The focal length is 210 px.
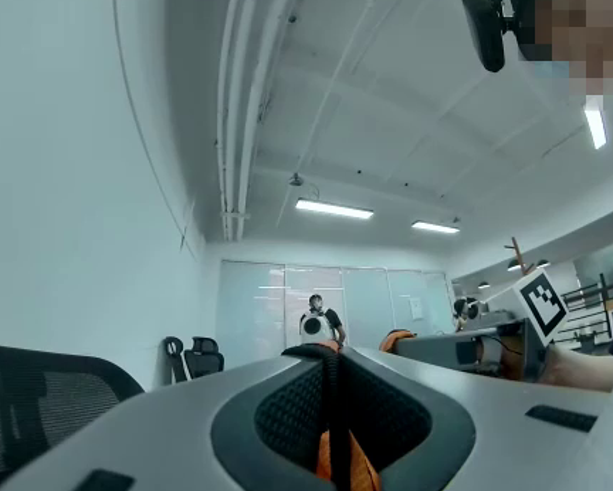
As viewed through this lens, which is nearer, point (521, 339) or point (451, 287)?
point (521, 339)

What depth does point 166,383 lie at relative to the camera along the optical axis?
1532 mm

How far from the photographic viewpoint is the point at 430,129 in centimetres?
266.5

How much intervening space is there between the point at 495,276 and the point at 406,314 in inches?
119.78

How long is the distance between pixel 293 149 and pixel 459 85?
250.2 centimetres

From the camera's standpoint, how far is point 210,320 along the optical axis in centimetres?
305.3

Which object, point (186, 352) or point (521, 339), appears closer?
point (521, 339)

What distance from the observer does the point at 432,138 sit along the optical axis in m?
2.81

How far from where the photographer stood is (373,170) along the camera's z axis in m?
3.61

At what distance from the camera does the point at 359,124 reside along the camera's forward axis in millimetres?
2718

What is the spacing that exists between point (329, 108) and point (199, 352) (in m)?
3.27

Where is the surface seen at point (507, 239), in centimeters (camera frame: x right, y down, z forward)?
(455.6, -16.7, 368.2)

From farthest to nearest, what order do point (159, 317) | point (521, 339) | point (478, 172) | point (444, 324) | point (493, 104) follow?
point (444, 324) → point (478, 172) → point (493, 104) → point (159, 317) → point (521, 339)

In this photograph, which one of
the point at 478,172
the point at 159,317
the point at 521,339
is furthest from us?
the point at 478,172

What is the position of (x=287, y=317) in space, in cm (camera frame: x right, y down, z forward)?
(-33.4, 119.6, 348.9)

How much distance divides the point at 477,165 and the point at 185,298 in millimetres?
5167

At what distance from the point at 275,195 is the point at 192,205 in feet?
5.64

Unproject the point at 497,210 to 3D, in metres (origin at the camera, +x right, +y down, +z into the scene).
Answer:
(4.486, -0.859, 3.909)

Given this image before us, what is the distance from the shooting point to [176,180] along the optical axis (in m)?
1.77

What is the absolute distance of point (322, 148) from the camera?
10.377 ft

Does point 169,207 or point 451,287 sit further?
point 451,287

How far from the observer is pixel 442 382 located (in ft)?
0.20

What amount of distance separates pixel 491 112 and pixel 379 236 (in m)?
3.24
